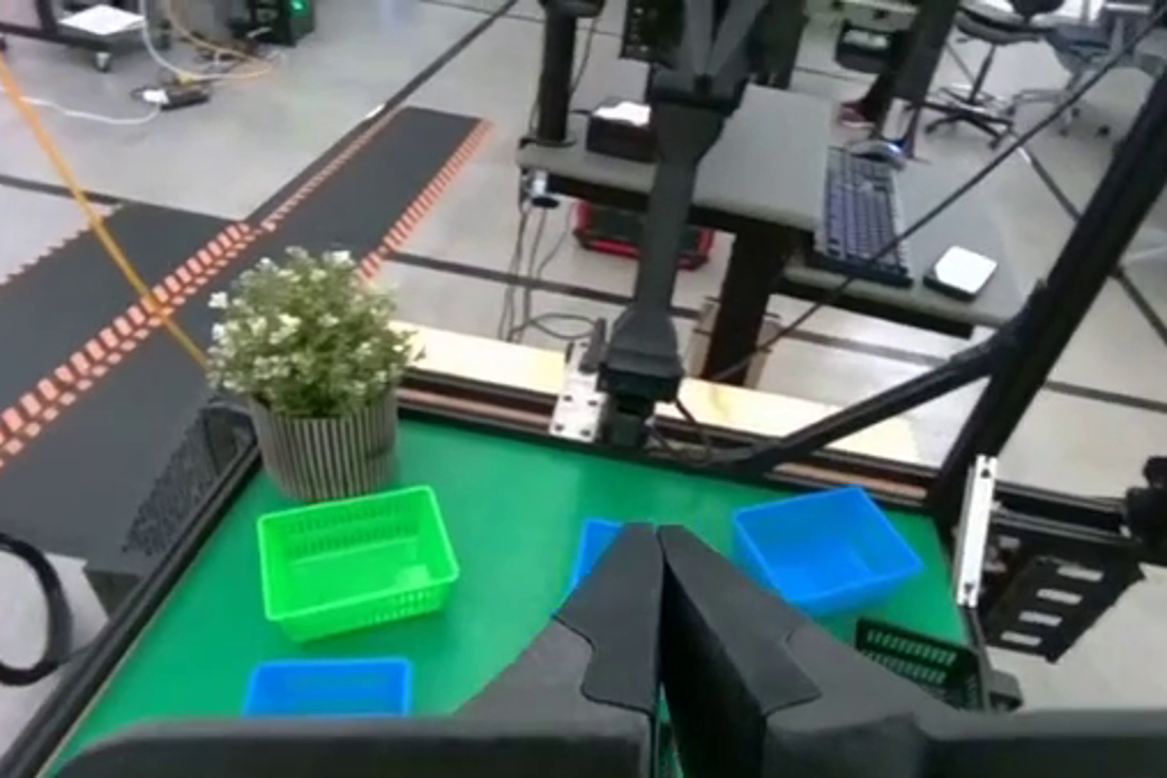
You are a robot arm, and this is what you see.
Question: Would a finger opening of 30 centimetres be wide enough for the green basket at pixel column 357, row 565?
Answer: Yes.

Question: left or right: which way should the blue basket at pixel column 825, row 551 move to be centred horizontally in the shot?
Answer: Left.

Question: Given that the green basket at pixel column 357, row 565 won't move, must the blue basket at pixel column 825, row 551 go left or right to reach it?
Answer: Left.

